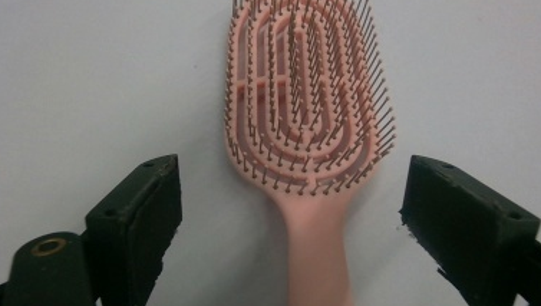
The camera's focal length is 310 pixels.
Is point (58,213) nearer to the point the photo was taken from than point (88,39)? yes
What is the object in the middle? A pink hairbrush
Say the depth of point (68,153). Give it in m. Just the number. 0.146
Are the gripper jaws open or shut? Open
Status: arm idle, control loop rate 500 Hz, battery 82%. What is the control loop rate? 500 Hz
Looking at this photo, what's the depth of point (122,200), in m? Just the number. 0.070
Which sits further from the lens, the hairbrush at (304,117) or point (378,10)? point (378,10)
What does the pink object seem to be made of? It seems to be made of plastic.
